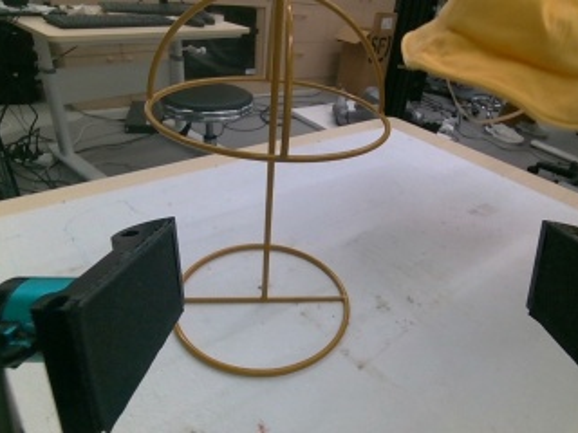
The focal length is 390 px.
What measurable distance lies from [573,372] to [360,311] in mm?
188

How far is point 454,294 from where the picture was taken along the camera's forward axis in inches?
15.26

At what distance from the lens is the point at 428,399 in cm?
29.0

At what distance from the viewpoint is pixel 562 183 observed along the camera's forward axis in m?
2.077

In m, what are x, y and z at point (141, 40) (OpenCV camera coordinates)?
(-0.508, -0.612, 1.394)

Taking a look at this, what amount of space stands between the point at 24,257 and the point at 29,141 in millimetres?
1788

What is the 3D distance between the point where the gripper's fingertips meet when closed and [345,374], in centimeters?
22.6

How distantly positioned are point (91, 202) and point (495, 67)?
45.1 cm

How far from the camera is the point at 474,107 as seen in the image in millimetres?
3106

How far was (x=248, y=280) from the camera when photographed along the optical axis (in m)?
0.387

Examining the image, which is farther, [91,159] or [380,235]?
[91,159]

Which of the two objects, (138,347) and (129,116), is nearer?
(138,347)

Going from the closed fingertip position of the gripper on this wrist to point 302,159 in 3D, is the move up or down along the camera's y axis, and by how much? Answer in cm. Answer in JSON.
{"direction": "up", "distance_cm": 3.7}

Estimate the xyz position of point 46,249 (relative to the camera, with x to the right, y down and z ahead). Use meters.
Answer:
(-0.240, 0.033, 0.405)

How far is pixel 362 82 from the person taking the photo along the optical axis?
10.044 feet

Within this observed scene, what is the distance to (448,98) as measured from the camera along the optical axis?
3336 millimetres

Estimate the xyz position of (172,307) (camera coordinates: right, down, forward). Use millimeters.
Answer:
(-25, 20, 87)

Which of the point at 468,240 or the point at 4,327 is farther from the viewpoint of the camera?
the point at 468,240

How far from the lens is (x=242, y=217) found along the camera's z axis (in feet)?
1.569

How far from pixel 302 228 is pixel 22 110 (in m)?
2.490

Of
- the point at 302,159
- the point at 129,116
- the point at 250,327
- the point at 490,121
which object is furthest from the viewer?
the point at 490,121

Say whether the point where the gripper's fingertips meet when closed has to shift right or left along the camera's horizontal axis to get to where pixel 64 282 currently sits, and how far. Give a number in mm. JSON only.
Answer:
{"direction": "left", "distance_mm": 57}

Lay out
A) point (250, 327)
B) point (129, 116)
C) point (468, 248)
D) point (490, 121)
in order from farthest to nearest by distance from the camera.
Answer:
point (490, 121)
point (129, 116)
point (468, 248)
point (250, 327)

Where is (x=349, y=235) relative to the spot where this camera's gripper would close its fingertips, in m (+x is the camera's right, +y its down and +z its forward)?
(0.055, 0.015, 0.350)

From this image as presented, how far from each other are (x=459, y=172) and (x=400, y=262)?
299 millimetres

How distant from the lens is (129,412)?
27.1cm

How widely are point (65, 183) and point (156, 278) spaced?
1.905 meters
